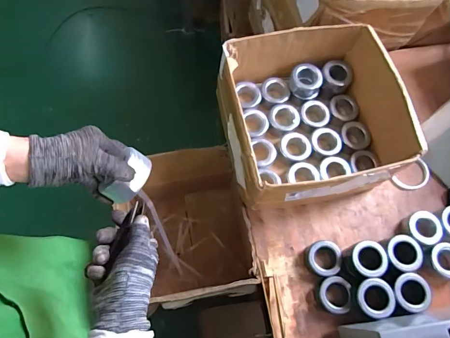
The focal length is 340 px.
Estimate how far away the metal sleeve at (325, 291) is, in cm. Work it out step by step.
Endpoints: (335, 276), (335, 314)
Physical span ≈ 7.6 cm
Span in pixels = 314 - 276 = 38 px
Depth = focal length * physical span / span in pixels = 340 * 7.6 / 38 = 68.0 cm
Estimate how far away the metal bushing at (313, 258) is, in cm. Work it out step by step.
Endpoints: (324, 240), (324, 277)
Physical span ≈ 7.5 cm
Span in pixels = 277 - 240 = 37 px
Depth = focal length * physical span / span in pixels = 340 * 7.5 / 37 = 68.9 cm
